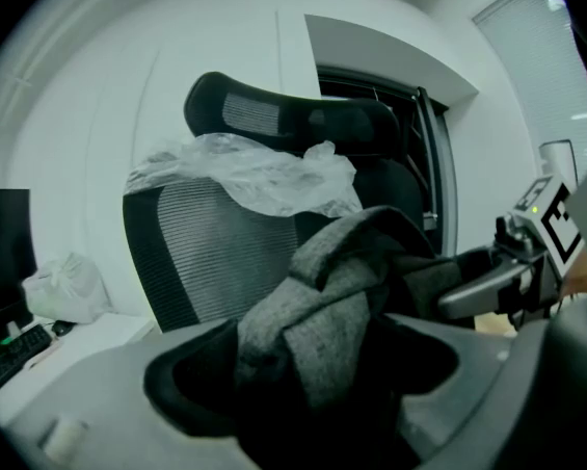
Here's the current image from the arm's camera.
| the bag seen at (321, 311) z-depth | 7.9 centimeters |
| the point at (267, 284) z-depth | 18.6 centimeters |
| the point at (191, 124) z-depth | 14.9 centimeters |
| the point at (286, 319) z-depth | 7.6 centimeters |
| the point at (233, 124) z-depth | 18.2 centimeters |
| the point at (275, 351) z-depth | 7.1 centimeters |
